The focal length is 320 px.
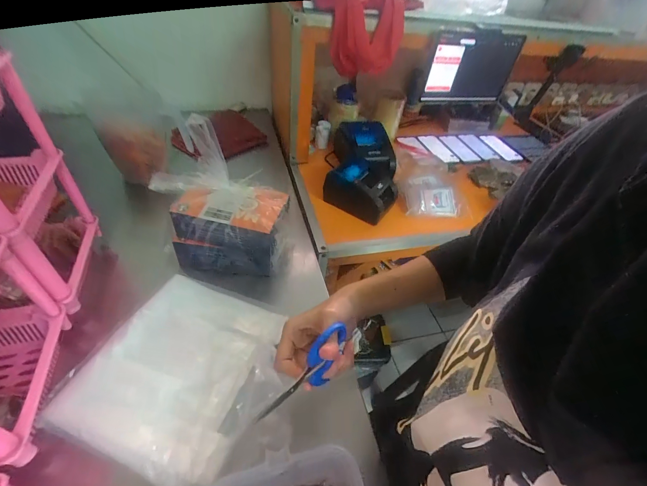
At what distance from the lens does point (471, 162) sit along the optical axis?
1020mm

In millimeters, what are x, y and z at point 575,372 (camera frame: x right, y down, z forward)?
(129, 66, 162)

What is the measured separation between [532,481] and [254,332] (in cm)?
38.1

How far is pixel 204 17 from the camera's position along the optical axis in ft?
2.043

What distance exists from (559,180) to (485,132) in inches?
42.81

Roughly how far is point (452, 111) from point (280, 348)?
1116mm

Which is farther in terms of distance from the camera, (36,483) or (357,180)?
(357,180)

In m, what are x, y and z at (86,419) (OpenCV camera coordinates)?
(-0.284, 0.212, 0.379)

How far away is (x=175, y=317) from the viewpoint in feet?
1.624

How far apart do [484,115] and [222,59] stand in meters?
0.931

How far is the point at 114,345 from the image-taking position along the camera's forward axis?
455 mm

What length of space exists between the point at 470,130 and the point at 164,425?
124.1 cm

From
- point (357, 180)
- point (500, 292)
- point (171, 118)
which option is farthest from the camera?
point (171, 118)

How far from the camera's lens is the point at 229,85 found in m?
0.935

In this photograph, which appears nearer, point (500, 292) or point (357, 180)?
point (500, 292)

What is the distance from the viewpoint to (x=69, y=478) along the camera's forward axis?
1.326 feet

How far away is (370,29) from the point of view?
0.734 meters

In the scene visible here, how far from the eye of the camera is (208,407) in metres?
0.412

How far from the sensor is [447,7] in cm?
77.7

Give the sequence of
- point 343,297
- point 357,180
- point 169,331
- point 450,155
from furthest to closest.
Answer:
point 450,155 > point 357,180 > point 169,331 > point 343,297

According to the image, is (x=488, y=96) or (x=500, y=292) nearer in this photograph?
(x=500, y=292)

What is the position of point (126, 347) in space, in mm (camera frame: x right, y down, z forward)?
(-284, 150, 456)

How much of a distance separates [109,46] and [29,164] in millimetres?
600
